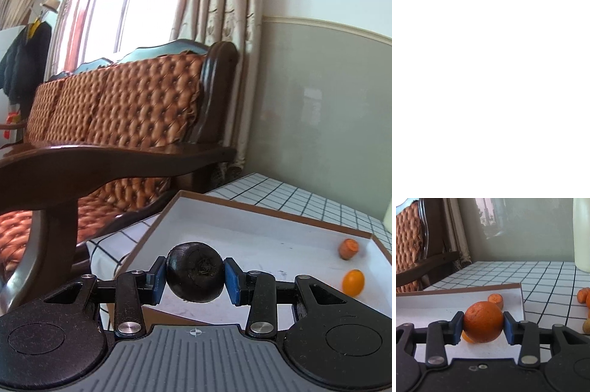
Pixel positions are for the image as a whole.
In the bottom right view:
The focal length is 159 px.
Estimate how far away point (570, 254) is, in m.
0.51
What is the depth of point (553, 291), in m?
0.33
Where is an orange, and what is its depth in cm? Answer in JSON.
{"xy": [483, 321], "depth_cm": 11.5}
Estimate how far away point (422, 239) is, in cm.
64.0
